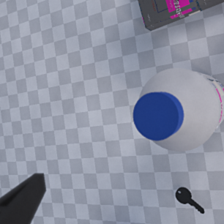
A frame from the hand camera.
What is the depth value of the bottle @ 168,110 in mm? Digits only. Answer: 147
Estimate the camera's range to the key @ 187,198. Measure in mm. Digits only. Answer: 303
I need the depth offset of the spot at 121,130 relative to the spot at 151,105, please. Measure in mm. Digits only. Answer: 191
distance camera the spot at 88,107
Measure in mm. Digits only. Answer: 367
